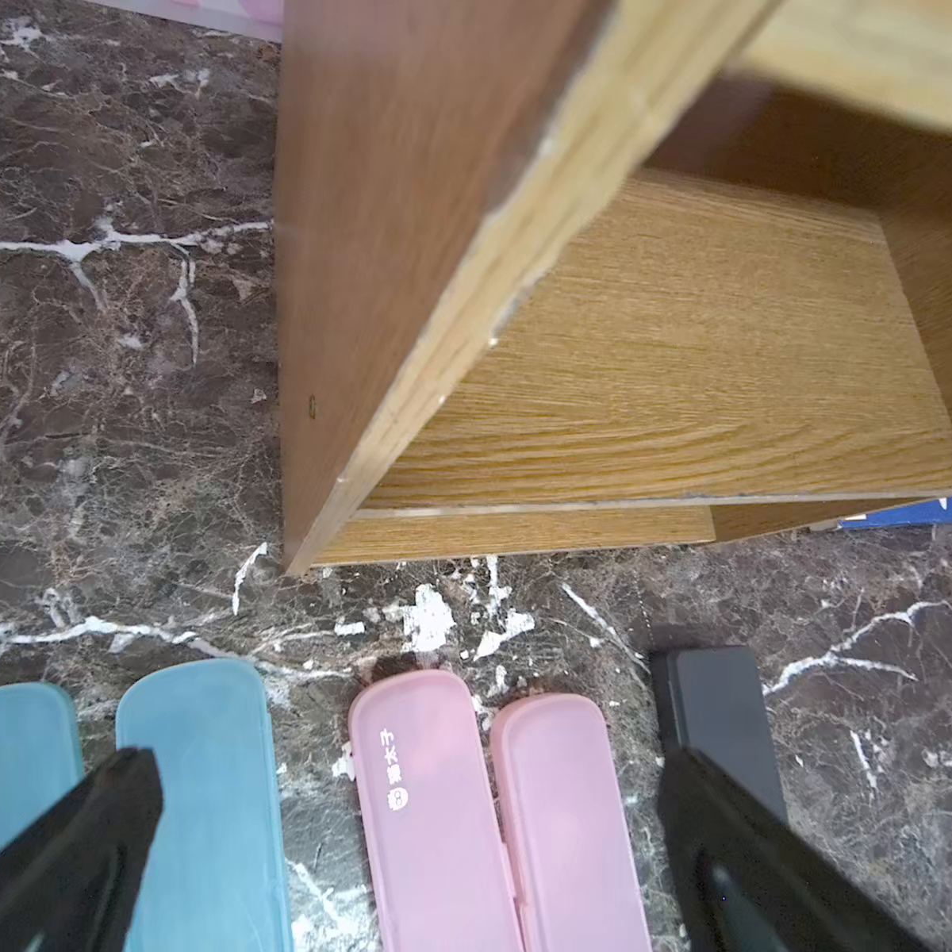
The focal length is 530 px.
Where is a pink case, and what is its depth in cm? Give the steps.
Position in the image: (437, 857)
Edges: (364, 828), (493, 807)
Size in the image = √((493 − 364)² + (828 − 807)²) = 131 px
Actual size ≈ 7.4 cm
Depth = focal length × actual size ÷ size in the image = 530 × 7.4 ÷ 131 = 29.9 cm
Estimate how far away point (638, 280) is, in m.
0.229
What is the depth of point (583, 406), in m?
0.204
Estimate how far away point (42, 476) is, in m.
0.304
